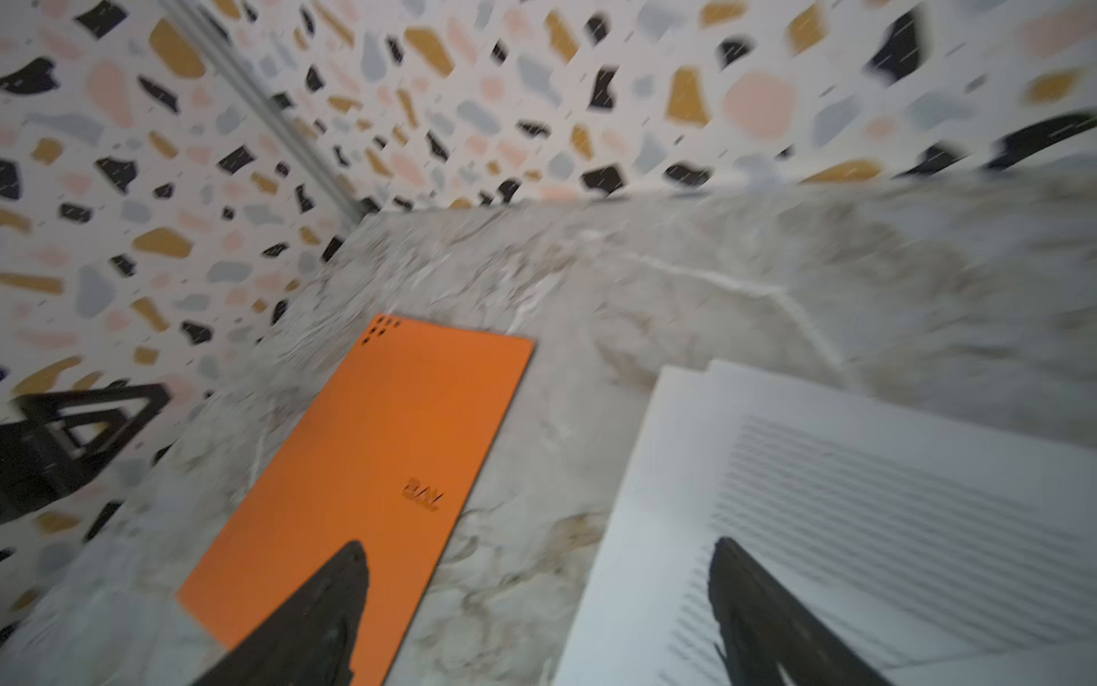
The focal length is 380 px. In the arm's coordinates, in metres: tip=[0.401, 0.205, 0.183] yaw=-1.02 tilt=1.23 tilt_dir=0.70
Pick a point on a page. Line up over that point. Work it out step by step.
Page: pixel (920, 522)
Going straight down, the gripper lands at: (659, 638)
Offset right in the picture ≈ 0.138 m
Offset up in the picture ≈ 0.036 m
Picture right, in the arm's axes = (cos(yaw), sin(yaw)) = (cos(-1.02), sin(-1.02)) = (0.523, -0.852)
Picture up, in the arm's axes = (-sin(yaw), cos(yaw)) = (0.852, 0.523)
Move = offset right · picture right + offset up · picture up = 0.138 · (0.523, -0.852) + 0.036 · (0.852, 0.523) = (0.103, -0.099) m
New position = tip + move = (0.401, 0.205) + (0.103, -0.099) = (0.504, 0.106) m
Length of the move = √(0.103² + (-0.099)²) = 0.143 m
Lined up before the move (within 0.02 m)? 0.143 ≥ 0.02, so no
